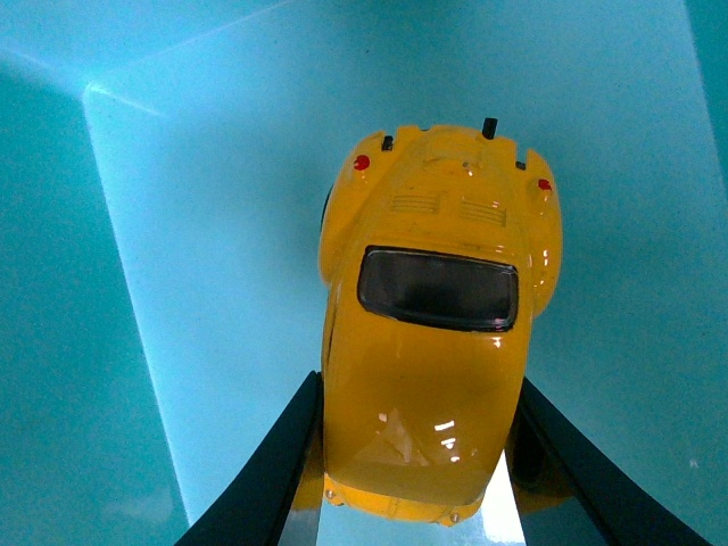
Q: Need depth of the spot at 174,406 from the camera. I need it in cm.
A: About 17.0 centimetres from the camera.
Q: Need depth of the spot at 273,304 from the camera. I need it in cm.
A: About 15.8 centimetres from the camera.
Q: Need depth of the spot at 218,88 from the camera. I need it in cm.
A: About 16.0 centimetres from the camera.
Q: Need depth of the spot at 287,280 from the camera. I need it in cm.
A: About 15.7 centimetres from the camera.
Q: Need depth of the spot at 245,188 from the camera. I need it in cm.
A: About 15.9 centimetres from the camera.
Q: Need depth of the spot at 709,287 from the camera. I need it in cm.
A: About 13.1 centimetres from the camera.
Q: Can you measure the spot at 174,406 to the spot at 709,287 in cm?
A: That's roughly 18.2 centimetres.
